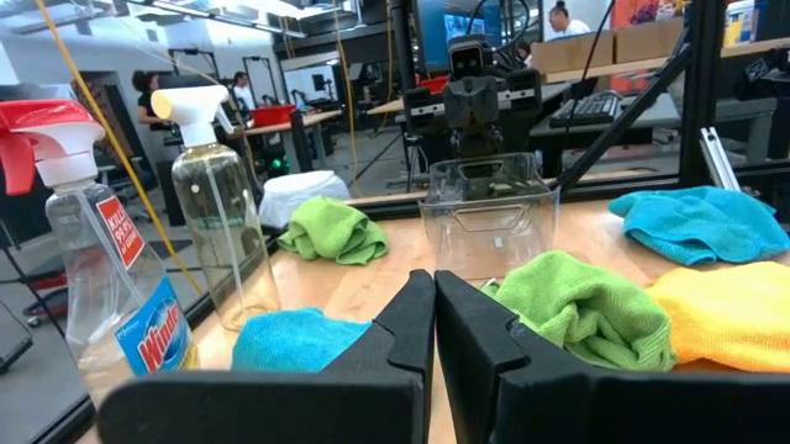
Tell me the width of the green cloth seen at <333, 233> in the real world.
About 9.3 centimeters

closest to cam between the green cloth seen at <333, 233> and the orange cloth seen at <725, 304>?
The orange cloth

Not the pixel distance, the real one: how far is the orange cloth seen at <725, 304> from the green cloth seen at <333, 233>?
About 48.2 centimeters

